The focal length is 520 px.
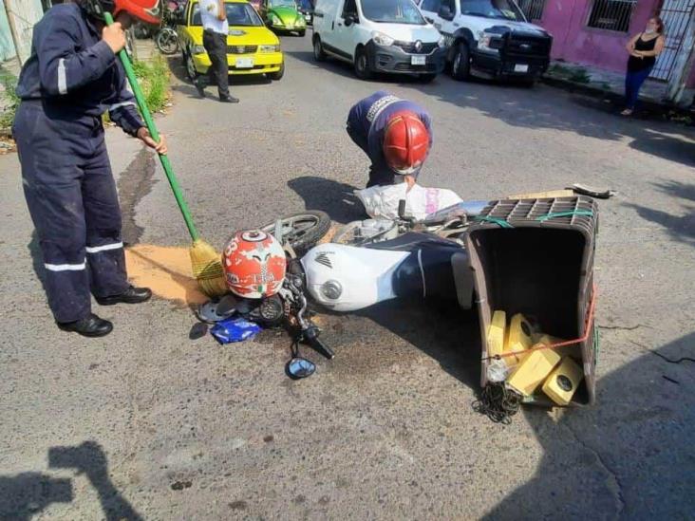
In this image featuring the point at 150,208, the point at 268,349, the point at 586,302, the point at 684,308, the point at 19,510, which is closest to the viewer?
the point at 19,510

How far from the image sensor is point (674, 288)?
3912 millimetres

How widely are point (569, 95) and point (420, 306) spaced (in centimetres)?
1010

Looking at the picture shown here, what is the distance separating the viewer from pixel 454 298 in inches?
134

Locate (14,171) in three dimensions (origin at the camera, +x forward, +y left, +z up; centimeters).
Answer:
(574, 370, 99)

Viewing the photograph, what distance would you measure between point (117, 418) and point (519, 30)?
38.3 ft

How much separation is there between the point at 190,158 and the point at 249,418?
4.53 metres

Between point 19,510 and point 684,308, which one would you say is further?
point 684,308

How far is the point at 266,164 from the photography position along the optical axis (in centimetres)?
625

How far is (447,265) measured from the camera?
3.24 metres

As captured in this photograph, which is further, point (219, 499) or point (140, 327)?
point (140, 327)

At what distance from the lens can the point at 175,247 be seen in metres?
4.24

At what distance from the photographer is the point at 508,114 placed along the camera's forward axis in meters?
9.34

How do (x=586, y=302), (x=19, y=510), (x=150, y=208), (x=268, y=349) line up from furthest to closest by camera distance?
(x=150, y=208), (x=268, y=349), (x=586, y=302), (x=19, y=510)

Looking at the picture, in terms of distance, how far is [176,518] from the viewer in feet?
6.83

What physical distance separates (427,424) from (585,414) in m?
0.83

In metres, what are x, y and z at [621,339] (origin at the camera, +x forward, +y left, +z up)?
(3.28, -1.74, -0.50)

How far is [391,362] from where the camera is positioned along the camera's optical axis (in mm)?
3029

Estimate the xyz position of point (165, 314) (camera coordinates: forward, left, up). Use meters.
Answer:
(3.39, 1.19, -0.35)

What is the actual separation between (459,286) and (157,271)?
223 centimetres

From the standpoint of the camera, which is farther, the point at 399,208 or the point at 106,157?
the point at 399,208

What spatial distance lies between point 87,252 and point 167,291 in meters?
0.59

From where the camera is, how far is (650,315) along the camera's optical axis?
3.55m
